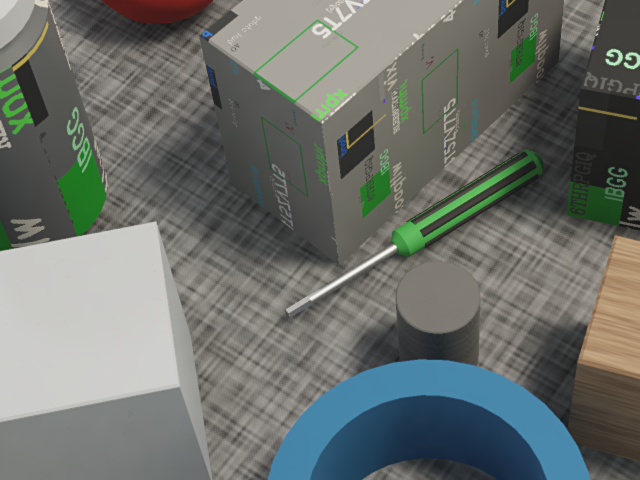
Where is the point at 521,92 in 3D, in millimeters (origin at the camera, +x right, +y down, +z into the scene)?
(82, -60, 598)

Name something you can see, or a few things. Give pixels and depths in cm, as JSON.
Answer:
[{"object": "screwdriver", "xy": [442, 218], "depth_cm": 55.7}]

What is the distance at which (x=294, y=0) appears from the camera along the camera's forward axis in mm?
519

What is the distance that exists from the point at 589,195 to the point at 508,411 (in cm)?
11.6

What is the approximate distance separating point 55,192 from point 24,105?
0.05 meters

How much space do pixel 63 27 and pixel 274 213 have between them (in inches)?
5.57

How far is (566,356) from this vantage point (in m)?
0.53

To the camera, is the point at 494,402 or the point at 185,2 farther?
the point at 185,2

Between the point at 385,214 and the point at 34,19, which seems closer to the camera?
the point at 34,19

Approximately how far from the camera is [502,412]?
47.1cm

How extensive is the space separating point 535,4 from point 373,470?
188mm

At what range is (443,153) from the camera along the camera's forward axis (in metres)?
0.57

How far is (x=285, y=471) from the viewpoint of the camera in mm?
465

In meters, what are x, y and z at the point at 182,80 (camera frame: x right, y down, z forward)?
(-0.058, -0.067, 0.620)

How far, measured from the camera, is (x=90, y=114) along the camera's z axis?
2.013 ft

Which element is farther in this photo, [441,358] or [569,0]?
[569,0]

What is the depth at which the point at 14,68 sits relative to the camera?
48.8cm

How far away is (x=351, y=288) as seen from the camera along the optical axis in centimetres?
55.7
